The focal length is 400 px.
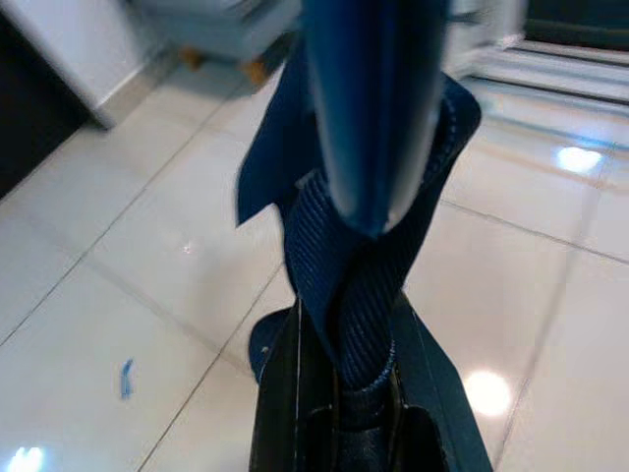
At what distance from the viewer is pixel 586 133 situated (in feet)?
3.04

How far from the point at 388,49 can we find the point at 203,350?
2.764 feet

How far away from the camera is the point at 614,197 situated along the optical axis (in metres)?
0.83

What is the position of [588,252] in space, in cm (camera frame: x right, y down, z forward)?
(54.4, 4.5, 78.1)

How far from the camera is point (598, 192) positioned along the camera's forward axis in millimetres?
840

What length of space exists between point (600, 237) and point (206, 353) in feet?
2.71

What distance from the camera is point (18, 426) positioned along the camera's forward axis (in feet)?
2.63

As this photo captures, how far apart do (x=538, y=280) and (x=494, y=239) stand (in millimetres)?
114

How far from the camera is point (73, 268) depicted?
989mm

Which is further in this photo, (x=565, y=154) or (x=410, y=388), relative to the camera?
(x=565, y=154)

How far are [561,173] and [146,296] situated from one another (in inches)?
38.07

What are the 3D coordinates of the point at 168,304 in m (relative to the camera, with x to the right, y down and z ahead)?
(-0.318, 0.165, 0.878)

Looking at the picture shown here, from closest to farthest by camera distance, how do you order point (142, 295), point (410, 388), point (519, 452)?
1. point (410, 388)
2. point (519, 452)
3. point (142, 295)

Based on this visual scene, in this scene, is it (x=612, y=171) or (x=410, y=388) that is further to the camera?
(x=612, y=171)

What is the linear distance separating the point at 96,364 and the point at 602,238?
106.7cm

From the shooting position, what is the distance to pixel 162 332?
0.85 m

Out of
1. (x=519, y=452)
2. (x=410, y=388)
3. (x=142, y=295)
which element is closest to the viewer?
(x=410, y=388)

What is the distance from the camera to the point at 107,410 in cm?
78.8

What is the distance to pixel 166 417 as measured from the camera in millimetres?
767

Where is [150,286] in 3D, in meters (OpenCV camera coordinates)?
(-0.370, 0.130, 0.910)

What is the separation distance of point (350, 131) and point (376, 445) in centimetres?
5.3

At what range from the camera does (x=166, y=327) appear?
2.786 feet
